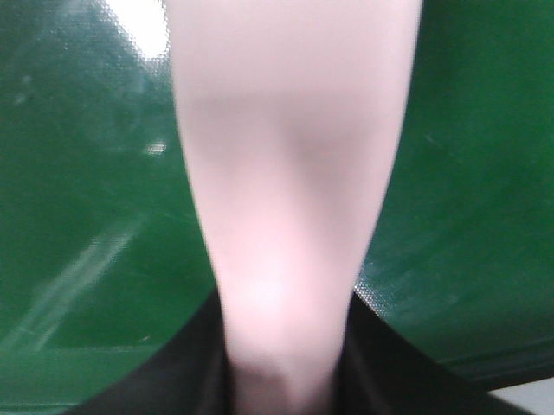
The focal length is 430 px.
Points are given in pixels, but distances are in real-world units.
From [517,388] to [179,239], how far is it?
5.64 inches

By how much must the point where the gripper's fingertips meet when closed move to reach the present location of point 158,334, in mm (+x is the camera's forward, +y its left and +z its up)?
(57, 49, -29)

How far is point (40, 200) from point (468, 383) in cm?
14.7

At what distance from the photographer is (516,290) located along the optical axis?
0.561 feet

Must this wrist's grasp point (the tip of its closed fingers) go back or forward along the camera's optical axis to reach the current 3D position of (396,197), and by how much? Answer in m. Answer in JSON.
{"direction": "forward", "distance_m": 0.036}

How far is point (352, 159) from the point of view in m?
0.080

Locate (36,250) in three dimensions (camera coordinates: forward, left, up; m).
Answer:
(0.163, 0.091, -0.022)

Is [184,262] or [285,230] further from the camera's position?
[184,262]

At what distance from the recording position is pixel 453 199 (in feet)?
0.515

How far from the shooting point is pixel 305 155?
0.076m

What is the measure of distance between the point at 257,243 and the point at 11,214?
0.394 ft

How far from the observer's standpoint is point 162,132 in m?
0.146

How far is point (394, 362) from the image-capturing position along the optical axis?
80 mm

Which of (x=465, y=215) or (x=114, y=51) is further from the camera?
(x=465, y=215)

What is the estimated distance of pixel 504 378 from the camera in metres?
0.171

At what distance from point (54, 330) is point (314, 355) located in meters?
0.136

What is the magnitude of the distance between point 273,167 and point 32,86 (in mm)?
106

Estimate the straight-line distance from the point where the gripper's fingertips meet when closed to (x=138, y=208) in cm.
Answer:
6.7

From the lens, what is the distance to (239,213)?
3.19 inches

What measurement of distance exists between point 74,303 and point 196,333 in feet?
0.339

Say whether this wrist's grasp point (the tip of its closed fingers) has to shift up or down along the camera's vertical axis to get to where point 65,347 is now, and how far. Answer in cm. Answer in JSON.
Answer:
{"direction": "down", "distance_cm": 3.5}

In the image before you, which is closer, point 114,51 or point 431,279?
point 114,51

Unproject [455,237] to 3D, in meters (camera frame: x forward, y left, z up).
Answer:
(0.162, -0.067, -0.017)

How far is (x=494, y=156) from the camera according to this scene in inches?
5.95

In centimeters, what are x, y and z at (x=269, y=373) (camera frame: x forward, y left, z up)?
(8.6, 0.2, -3.6)

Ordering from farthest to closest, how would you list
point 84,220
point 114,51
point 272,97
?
point 84,220, point 114,51, point 272,97

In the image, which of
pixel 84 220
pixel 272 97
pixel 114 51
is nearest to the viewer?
pixel 272 97
